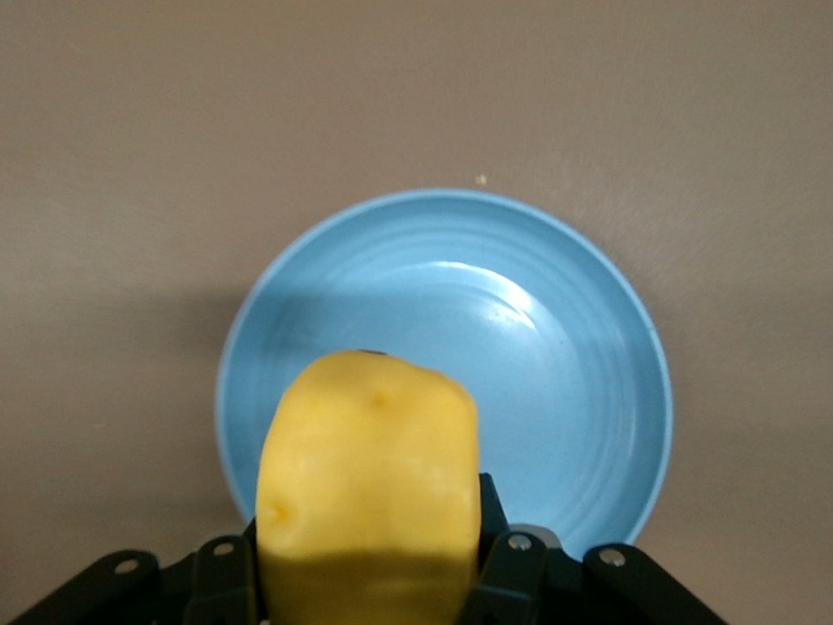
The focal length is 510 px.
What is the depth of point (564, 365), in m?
0.231
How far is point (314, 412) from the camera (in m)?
0.122
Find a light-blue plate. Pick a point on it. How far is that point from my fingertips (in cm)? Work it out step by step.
Where the fingertips would meet: at (386, 498), depth ≈ 16.4 cm
Light-blue plate: at (470, 285), depth ≈ 23.2 cm
Forward = object depth - fingertip depth = 23.2 - 16.4 = 6.8 cm
Right of the fingertips ≈ 3.4 cm
Down from the fingertips ≈ -7.3 cm
Distance = √(forward² + right² + down²) = √(6.8² + 3.4² + (-7.3)²) = 10.5 cm
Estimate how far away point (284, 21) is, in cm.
23.7
